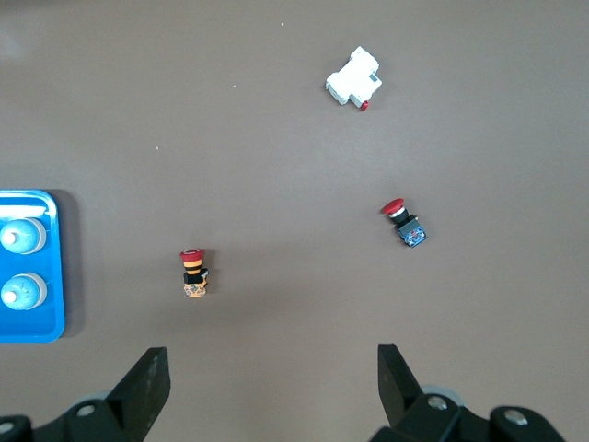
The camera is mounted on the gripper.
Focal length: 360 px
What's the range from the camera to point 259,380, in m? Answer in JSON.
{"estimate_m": 0.638}
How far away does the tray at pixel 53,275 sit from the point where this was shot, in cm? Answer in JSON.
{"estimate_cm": 59.7}
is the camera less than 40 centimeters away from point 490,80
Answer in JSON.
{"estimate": false}
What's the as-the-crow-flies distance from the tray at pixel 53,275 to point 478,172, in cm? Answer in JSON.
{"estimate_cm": 73.5}
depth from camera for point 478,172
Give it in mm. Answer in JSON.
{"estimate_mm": 592}
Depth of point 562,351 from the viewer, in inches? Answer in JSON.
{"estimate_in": 24.3}
